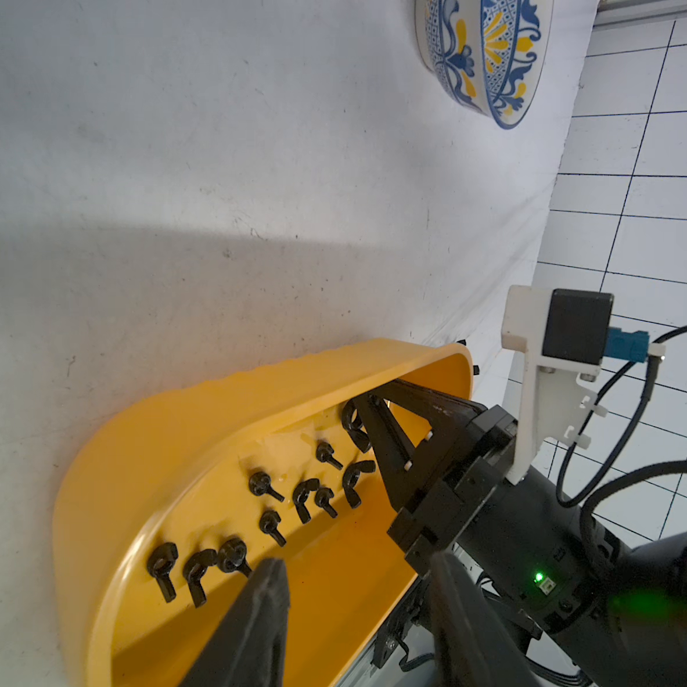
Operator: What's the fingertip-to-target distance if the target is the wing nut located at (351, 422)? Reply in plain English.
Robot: The straight-line distance between the gripper tips and the wing nut located at (351, 422) is 6.6 inches.
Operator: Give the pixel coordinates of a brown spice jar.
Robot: I don't see any brown spice jar in this image.
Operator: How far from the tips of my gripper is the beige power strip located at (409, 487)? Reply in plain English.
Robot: I don't see any beige power strip in this image.
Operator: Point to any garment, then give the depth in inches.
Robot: I don't see any garment in this image.
